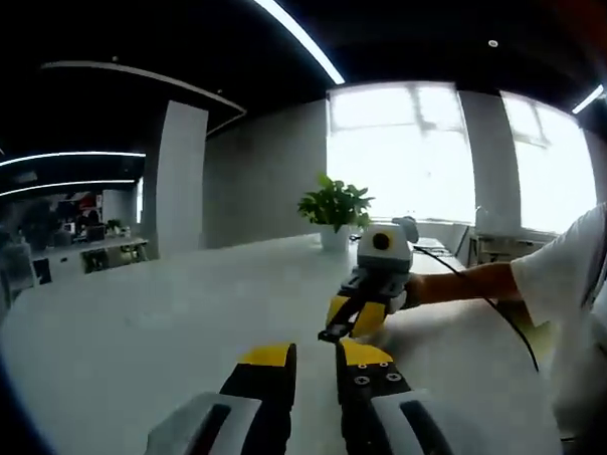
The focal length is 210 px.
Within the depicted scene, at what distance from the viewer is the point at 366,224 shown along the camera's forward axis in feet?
3.310

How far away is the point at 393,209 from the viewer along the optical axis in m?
2.329

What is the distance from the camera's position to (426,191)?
210.8cm

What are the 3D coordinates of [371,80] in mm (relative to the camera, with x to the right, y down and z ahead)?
(883, -2008, 2278)

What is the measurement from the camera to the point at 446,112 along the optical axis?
1.863m

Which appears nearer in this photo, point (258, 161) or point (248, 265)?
point (248, 265)

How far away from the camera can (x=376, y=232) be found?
0.931 ft

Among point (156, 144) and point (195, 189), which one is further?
point (195, 189)

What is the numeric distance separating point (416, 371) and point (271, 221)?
315.3cm

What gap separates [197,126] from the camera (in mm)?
3266

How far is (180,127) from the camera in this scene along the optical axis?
2969 millimetres

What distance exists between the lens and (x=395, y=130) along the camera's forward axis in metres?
2.239

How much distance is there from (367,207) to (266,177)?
98.84 inches

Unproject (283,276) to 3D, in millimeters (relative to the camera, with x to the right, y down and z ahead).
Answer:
(-57, 141, 600)

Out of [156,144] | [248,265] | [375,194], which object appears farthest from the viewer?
[156,144]

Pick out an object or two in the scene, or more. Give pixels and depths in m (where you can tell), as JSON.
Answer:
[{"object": "buckle", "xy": [328, 336], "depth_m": 0.183}, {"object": "sleeve", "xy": [562, 283]}, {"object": "potted plant", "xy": [334, 205], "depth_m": 0.994}, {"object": "cable", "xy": [500, 313]}]

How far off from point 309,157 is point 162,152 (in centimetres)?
238.8

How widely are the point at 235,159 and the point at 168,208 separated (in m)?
1.489
